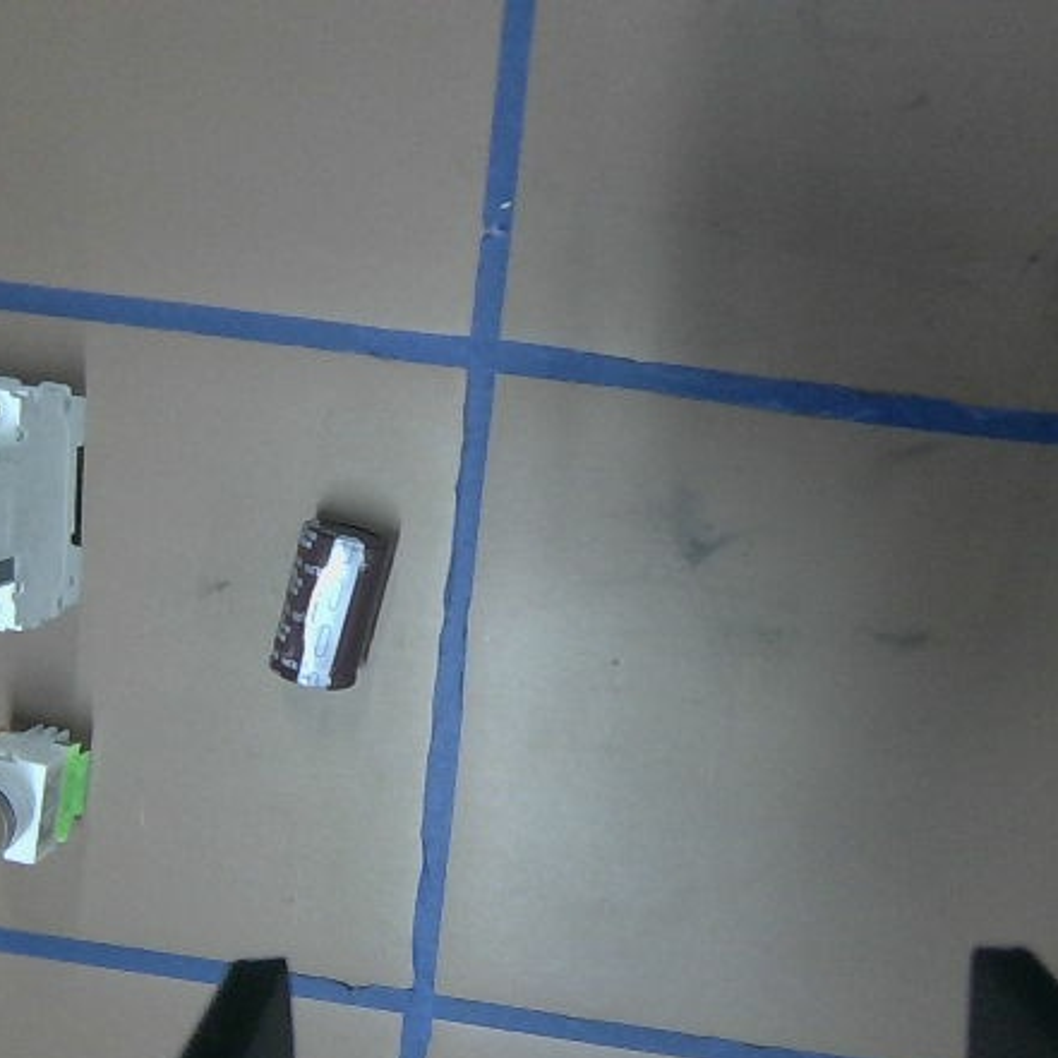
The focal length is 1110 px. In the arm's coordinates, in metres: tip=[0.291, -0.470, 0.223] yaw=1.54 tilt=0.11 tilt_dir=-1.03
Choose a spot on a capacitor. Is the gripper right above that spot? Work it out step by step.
Capacitor: pixel (339, 574)
Going straight down, the gripper lands at: (629, 640)
Offset right in the picture ≈ -0.093 m
Offset up in the picture ≈ 0.027 m
Picture right, in the arm's axes = (cos(yaw), sin(yaw)) = (cos(1.54), sin(1.54)) = (0.031, 1.000)
Picture up, in the arm's axes = (-sin(yaw), cos(yaw)) = (-1.000, 0.031)
Move = offset right · picture right + offset up · picture up = -0.093 · (0.031, 1.000) + 0.027 · (-1.000, 0.031) = (-0.030, -0.092) m
Target = tip + move = (0.291, -0.470) + (-0.030, -0.092) = (0.261, -0.562) m
Length of the move = √((-0.030)² + (-0.092)²) = 0.097 m
Lined up (within 0.02 m)? 0.097 ≥ 0.02, so no
